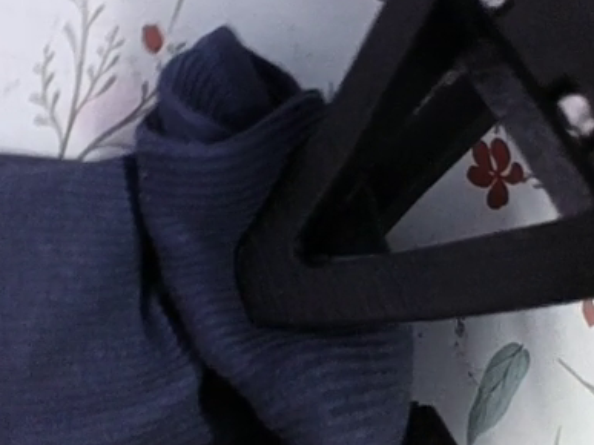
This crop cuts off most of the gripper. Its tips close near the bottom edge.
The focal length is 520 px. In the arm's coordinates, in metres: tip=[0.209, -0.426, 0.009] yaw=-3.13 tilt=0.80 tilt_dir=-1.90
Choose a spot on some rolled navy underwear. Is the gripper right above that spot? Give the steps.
Rolled navy underwear: pixel (51, 310)
Where the gripper would land: (355, 427)
Gap right in the image ≈ -0.058 m
Gap up in the image ≈ 0.021 m
Image right, in the arm's axes = (cos(yaw), sin(yaw)) = (cos(-3.13), sin(-3.13)) = (-1.000, -0.012)
Image up, in the arm's axes = (-sin(yaw), cos(yaw)) = (0.012, -1.000)
Move = gap right × image right + gap up × image up = -0.058 × (-1.000, -0.012) + 0.021 × (0.012, -1.000) = (0.058, -0.020) m
Target = tip + move = (0.209, -0.426) + (0.058, -0.020) = (0.267, -0.446) m
Distance to move = √(0.058² + (-0.020)²) = 0.061 m
Lined up (within 0.02 m)? 0.061 ≥ 0.02, so no
